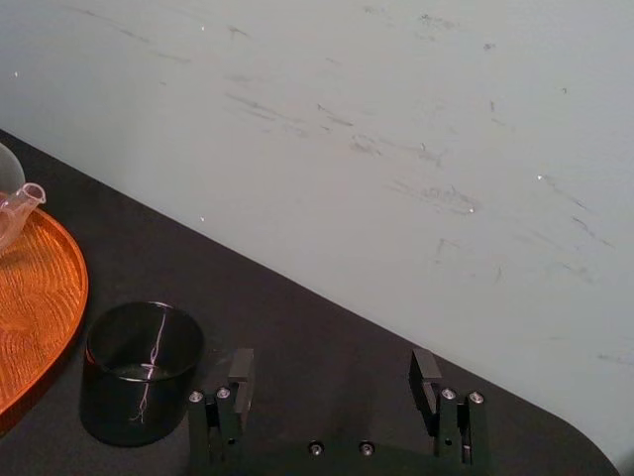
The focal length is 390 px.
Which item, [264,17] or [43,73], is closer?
[264,17]

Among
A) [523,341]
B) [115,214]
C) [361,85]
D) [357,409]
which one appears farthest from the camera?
[115,214]

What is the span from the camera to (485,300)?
1.291 ft

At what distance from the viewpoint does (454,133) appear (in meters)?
0.348

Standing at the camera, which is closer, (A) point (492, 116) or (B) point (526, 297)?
(A) point (492, 116)

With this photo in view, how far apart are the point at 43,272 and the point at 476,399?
33.9cm

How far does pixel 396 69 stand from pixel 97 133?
0.359 metres

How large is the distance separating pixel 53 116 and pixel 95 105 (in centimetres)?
7.2

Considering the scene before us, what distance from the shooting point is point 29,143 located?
508 mm

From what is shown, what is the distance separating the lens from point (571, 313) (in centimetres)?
37.3

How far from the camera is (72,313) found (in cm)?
29.4

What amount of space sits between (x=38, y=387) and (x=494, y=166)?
1.247 feet

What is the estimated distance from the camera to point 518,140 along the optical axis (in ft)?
1.100

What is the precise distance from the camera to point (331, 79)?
36.4 centimetres

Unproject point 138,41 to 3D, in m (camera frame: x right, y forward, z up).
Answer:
(-0.192, 0.411, 0.216)

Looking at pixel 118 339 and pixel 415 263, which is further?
pixel 415 263

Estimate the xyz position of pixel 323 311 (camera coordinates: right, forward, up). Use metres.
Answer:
(0.004, 0.418, -0.072)

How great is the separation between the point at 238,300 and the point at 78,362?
0.148 m

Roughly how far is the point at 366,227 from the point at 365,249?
0.079 ft

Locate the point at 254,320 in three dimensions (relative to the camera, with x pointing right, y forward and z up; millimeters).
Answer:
(-61, 367, -72)

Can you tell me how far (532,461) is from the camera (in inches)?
13.20

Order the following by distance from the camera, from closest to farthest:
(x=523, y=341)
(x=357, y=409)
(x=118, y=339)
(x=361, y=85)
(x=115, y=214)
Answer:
(x=118, y=339) < (x=357, y=409) < (x=361, y=85) < (x=523, y=341) < (x=115, y=214)

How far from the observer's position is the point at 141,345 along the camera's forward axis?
0.267m
